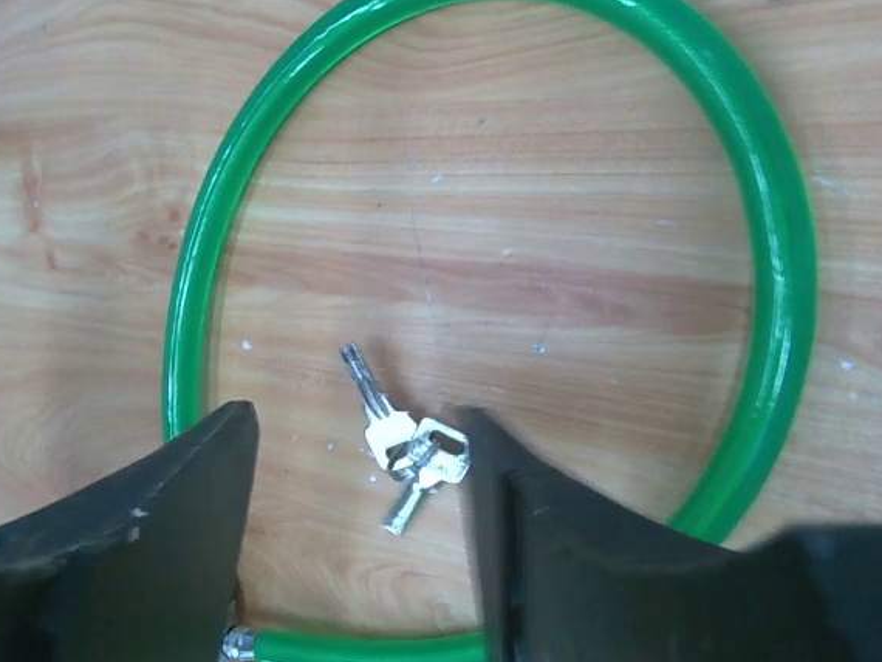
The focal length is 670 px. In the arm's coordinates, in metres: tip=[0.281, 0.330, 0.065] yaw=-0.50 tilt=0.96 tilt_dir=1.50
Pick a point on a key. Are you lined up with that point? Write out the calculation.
Key: at (390, 429)
Where the gripper would land if it went straight down: (453, 395)
Offset right in the picture ~ -0.019 m
Offset up in the picture ~ -0.011 m
Picture right, in the arm's axes = (cos(yaw), sin(yaw)) = (cos(-0.50), sin(-0.50)) = (0.878, -0.479)
Picture up, in the arm's axes = (-sin(yaw), cos(yaw)) = (0.479, 0.878)
Move = offset right * picture right + offset up * picture up = -0.019 * (0.878, -0.479) + (-0.011) * (0.479, 0.878) = (-0.022, -0.001) m
New position = tip + move = (0.281, 0.330) + (-0.022, -0.001) = (0.259, 0.329) m
Length of the move = sqrt((-0.022)**2 + (-0.001)**2) = 0.022 m
Lined up (within 0.02 m)? 0.022 >= 0.02, so no
